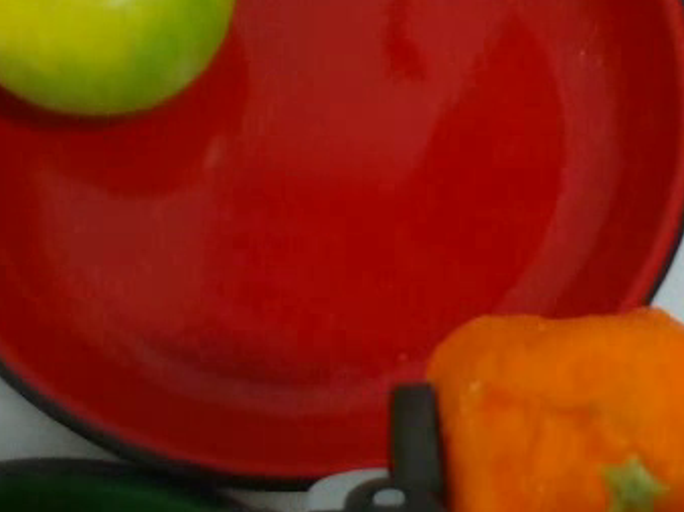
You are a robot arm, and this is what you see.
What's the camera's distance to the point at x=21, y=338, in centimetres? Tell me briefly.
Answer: In camera coordinates, the point at x=21, y=338 has a depth of 32.9 cm.
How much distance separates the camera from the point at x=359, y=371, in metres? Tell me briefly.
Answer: From the lens, the point at x=359, y=371 is about 0.351 m away.
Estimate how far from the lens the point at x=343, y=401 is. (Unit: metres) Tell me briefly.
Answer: The depth of the point at x=343, y=401 is 0.346 m.
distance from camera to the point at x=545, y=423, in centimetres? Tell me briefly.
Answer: The z-distance from the camera to the point at x=545, y=423 is 16.8 cm.
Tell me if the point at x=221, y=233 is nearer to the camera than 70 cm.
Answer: Yes
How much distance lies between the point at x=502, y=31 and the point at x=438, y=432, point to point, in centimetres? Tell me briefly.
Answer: Measured point to point, the point at x=502, y=31 and the point at x=438, y=432 are 23.1 cm apart.
